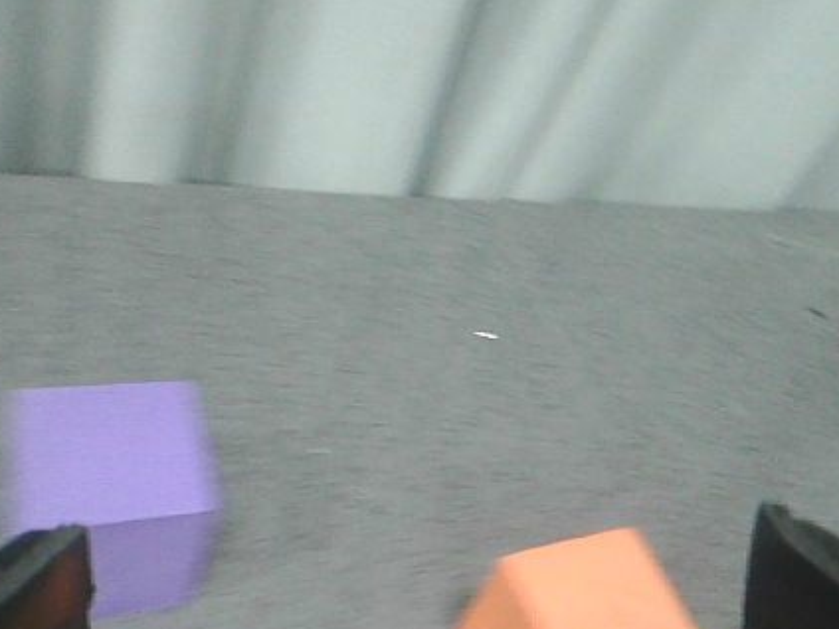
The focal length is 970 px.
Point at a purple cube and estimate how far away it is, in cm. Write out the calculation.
Location: (111, 459)
Endpoints: (107, 386), (118, 612)
Span in the image = √((118 − 107)² + (612 − 386)²) = 226 px
True span ≈ 8.1 cm
Distance = focal length × true span / span in the image = 970 × 8.1 / 226 = 34.8 cm
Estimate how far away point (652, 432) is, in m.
0.507
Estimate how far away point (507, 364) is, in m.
0.514
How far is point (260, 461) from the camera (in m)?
0.423
